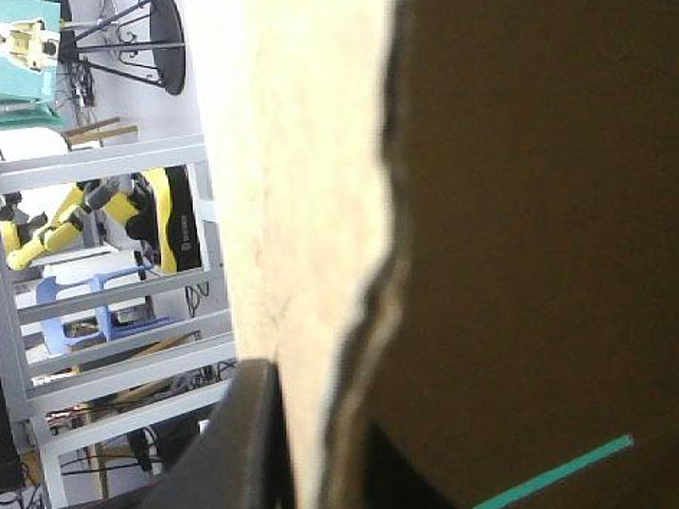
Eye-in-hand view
Question: How far is the spot at (268, 452) away from the spot at (35, 232)? Answer in feet. Roughly is fine. Answer in a sentence.
Answer: The real-world distance between the spot at (268, 452) and the spot at (35, 232) is approximately 12 feet.

Question: How far is the spot at (177, 304) away from the spot at (7, 371)? Answer in feet. Roughly is fine. Answer in a sentence.
Answer: The real-world distance between the spot at (177, 304) and the spot at (7, 371) is approximately 8 feet.

Question: How far is the spot at (26, 131) away from the spot at (20, 335)? Answer in feet. Roughly is fine. Answer in a sentence.
Answer: The real-world distance between the spot at (26, 131) and the spot at (20, 335) is approximately 6 feet.

Question: Less than 0.8 feet between the lens and the spot at (242, 397)?
Answer: Yes.

Question: How far off is the spot at (7, 371) from whoever took this picture? Answer in feet. Roughly is fine. Answer in a sentence.
Answer: As far as I can tell, the spot at (7, 371) is 6 feet from the camera.

Question: Range to the spot at (20, 335)? Answer in feet. Roughly is fine. Answer in a sentence.
Answer: In camera coordinates, the spot at (20, 335) has a depth of 6 feet.

